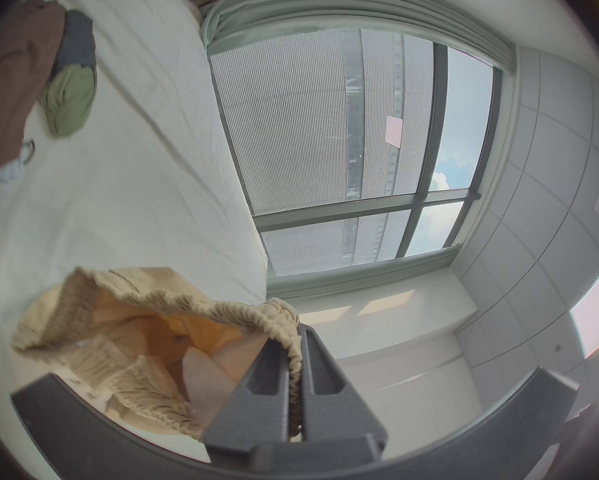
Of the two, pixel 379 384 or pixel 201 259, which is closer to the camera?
pixel 201 259

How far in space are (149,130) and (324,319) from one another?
219.5cm

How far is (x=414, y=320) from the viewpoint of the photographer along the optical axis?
1.821 m

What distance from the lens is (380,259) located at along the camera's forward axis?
2.029 meters

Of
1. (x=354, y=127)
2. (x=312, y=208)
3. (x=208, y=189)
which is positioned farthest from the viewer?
(x=312, y=208)

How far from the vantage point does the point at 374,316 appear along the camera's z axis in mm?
1940

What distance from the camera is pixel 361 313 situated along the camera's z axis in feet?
6.532

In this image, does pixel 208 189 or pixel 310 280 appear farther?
pixel 310 280

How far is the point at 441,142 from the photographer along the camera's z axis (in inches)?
48.96

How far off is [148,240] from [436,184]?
2.253 meters

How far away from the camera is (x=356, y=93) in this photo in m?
0.949

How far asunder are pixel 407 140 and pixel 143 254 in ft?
5.750

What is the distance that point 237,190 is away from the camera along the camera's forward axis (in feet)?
3.589

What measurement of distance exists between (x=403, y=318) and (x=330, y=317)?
0.891 m

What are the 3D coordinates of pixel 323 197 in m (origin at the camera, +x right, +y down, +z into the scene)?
(0.214, -0.366, 1.520)

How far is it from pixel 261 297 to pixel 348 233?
3.221 feet

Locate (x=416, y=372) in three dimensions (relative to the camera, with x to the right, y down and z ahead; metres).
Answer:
(1.581, 1.772, 1.805)

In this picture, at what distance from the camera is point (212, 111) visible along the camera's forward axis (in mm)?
742

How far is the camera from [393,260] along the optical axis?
6.488 ft

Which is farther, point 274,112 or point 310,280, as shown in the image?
point 310,280

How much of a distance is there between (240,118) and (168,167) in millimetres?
820

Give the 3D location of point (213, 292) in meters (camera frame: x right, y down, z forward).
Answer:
(-0.316, 0.195, 0.599)

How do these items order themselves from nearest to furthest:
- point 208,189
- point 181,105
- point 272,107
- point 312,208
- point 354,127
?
point 181,105, point 208,189, point 272,107, point 354,127, point 312,208
